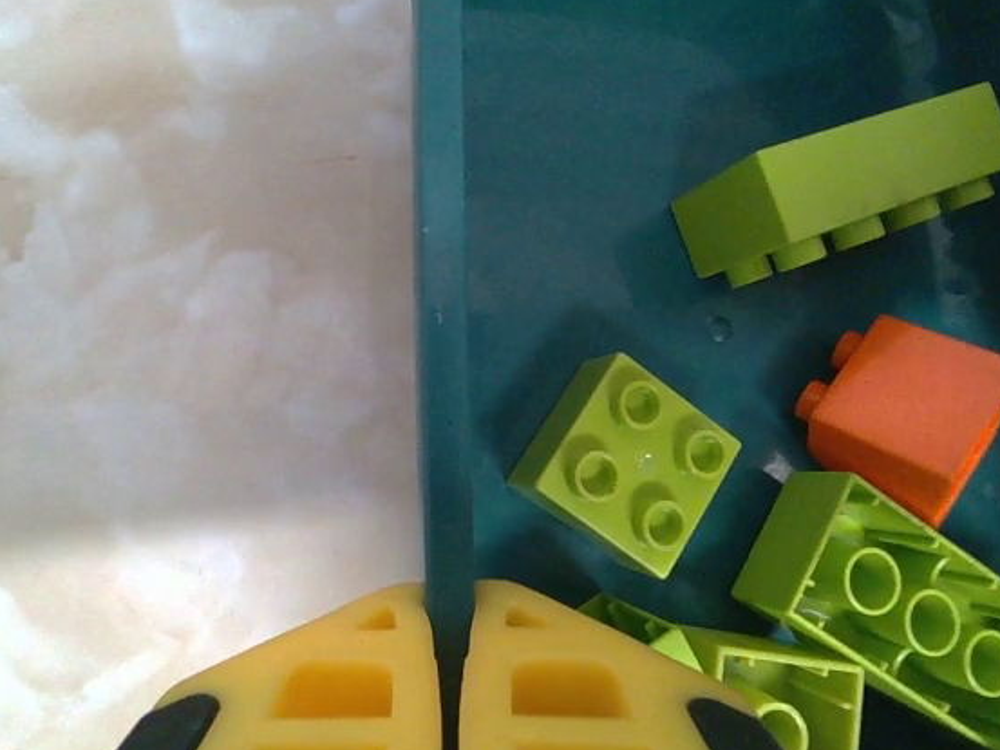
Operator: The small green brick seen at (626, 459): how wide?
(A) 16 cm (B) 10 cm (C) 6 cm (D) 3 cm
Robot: D
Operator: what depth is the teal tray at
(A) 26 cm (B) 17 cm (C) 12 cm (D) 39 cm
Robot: B
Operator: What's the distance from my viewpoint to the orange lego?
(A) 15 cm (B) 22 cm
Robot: A
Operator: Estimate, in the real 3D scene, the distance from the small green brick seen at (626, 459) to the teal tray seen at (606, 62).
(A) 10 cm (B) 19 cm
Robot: A
